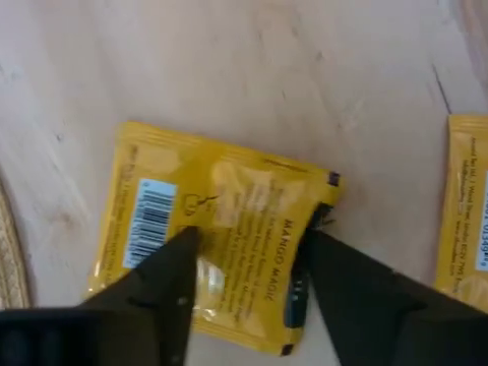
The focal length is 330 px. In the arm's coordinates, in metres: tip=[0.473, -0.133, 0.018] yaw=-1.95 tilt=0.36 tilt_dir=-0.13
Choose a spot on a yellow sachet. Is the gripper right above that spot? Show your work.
Yellow sachet: at (200, 182)
Going straight down, the gripper lands at: (258, 243)
Offset right in the image ≈ -0.018 m
Offset up in the image ≈ 0.021 m
Image right, in the arm's axes = (cos(yaw), sin(yaw)) = (cos(-1.95), sin(-1.95)) = (-0.370, -0.929)
Image up, in the arm's axes = (-sin(yaw), cos(yaw)) = (0.929, -0.370)
Move = offset right * image right + offset up * image up = -0.018 * (-0.370, -0.929) + 0.021 * (0.929, -0.370) = (0.026, 0.009) m
New position = tip + move = (0.473, -0.133) + (0.026, 0.009) = (0.499, -0.124) m
Distance to move = sqrt(0.026^2 + 0.009^2) = 0.028 m
Lined up (within 0.02 m)? 0.028 >= 0.02, so no
